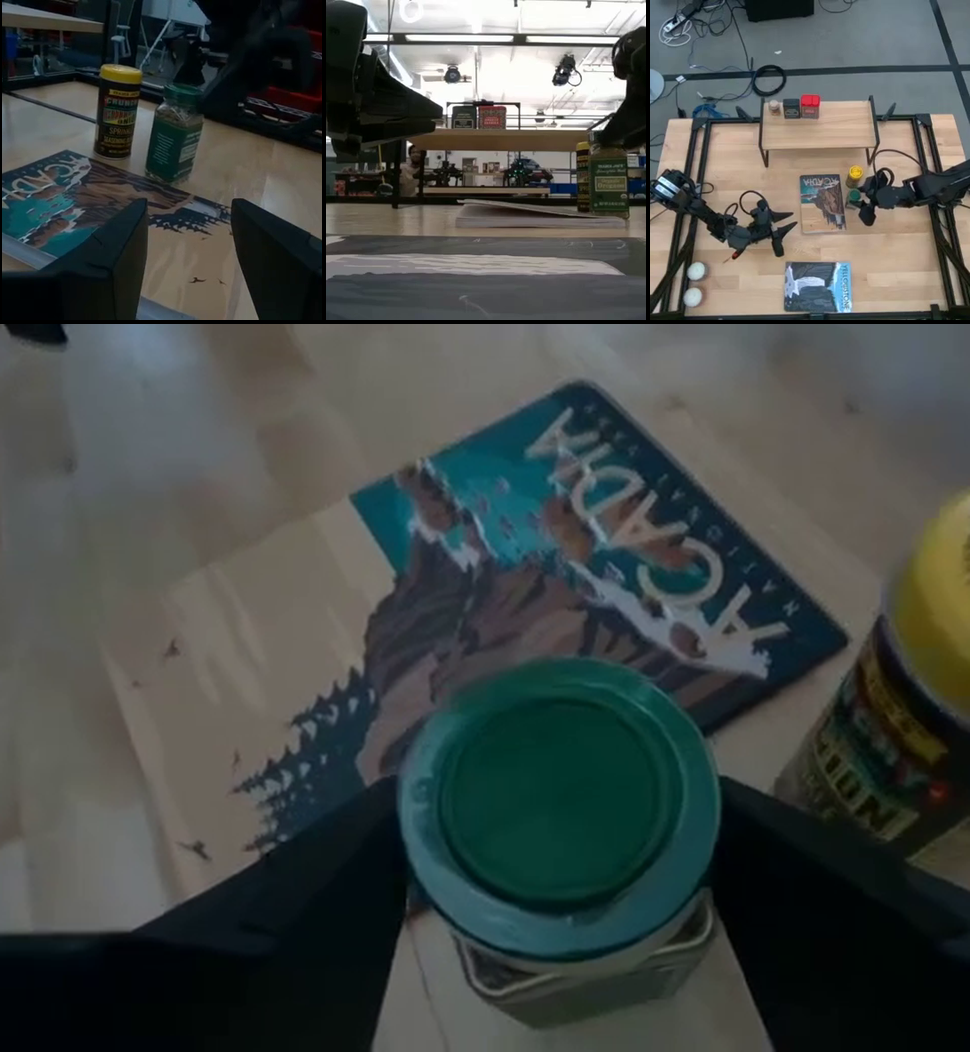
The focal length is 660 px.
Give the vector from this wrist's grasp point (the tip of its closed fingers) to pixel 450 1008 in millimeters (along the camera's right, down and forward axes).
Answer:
(-21, 68, 68)

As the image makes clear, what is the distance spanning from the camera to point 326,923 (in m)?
0.068

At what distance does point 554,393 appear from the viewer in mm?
282

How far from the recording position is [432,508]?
264 mm

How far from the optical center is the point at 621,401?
0.299 m

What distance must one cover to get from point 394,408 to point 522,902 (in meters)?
0.296

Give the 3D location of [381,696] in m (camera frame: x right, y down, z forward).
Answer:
(-0.036, 0.003, 0.227)

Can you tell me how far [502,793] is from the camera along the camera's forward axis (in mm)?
91

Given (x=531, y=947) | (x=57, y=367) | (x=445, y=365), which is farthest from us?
(x=57, y=367)

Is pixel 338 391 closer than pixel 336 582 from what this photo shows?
No

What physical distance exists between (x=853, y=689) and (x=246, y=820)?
17.7 cm

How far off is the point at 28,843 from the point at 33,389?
308mm

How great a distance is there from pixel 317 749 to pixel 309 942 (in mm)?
161

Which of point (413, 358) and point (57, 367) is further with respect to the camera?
point (57, 367)

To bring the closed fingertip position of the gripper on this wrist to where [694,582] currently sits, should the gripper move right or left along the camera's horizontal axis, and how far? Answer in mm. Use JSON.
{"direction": "right", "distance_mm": 61}

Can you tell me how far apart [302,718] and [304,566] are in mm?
70

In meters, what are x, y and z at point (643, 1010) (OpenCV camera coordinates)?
(0.041, 0.084, 0.170)

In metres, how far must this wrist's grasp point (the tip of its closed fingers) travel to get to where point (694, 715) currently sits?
0.111

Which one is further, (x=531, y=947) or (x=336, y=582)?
(x=336, y=582)

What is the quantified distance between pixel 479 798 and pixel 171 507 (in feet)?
0.935

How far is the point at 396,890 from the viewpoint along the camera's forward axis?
93 mm

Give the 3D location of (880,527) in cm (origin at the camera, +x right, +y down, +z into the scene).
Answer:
(14.6, -5.9, 23.9)

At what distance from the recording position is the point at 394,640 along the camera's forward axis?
0.780ft

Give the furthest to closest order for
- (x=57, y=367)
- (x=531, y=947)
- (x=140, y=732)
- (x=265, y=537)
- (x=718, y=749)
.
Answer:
(x=57, y=367)
(x=265, y=537)
(x=140, y=732)
(x=718, y=749)
(x=531, y=947)

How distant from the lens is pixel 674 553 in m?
0.235

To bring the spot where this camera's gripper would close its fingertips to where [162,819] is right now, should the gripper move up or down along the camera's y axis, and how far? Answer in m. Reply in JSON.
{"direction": "down", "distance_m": 0.025}

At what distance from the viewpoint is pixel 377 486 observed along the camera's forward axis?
27.5 cm
